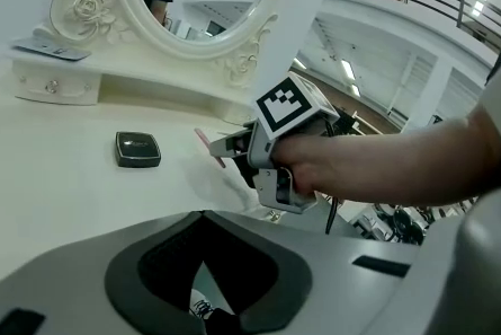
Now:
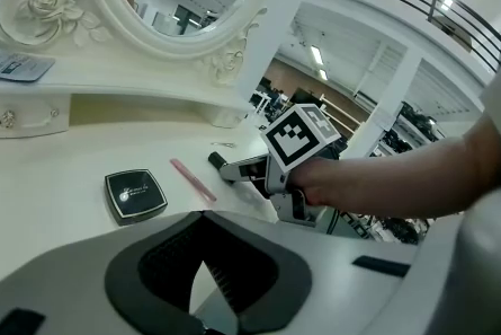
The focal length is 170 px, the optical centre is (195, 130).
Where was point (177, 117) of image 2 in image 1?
[191, 110]
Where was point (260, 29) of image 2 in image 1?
[272, 35]
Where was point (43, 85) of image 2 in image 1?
[81, 64]
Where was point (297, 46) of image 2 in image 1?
[328, 61]
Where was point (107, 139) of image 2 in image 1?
[126, 114]
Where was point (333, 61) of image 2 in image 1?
[366, 76]
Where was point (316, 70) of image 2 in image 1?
[349, 85]
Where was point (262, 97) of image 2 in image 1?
hidden
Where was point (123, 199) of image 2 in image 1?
[126, 146]
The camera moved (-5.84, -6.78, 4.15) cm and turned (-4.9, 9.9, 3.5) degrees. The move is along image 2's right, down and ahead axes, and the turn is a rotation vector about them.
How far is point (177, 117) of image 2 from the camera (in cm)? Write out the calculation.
In image 1: (191, 110)
Lens distortion: small
Corrected for the turn = (191, 110) rotated by (4.9, -9.9, -3.5) degrees = (159, 96)
Parallax in y = 96 - 117 = -21 px
Pixels from centre = 96 - 130 = -34 px
Depth = (focal length * move down - pixels from centre * move ahead) / parallax = (170 * (-6.78) - (-34) * 4.15) / (-21) = (-1152.6 - (-141.1)) / (-21) = -1011.5 / (-21) = 48.2 cm
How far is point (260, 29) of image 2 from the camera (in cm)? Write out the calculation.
In image 1: (272, 35)
Lens distortion: too large to triangulate
Depth by eye ~ 54.9 cm
